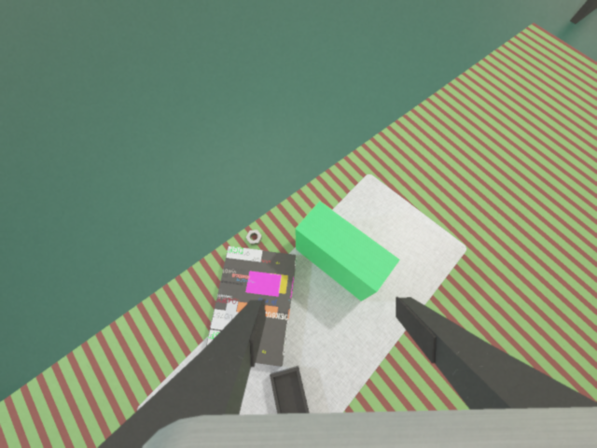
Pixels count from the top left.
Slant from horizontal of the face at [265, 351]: 0°
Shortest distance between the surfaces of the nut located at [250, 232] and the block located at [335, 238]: 7 cm
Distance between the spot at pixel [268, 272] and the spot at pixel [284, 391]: 19 cm
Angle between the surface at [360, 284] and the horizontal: 89°
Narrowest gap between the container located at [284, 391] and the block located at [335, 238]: 15 cm
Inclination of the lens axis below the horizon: 69°
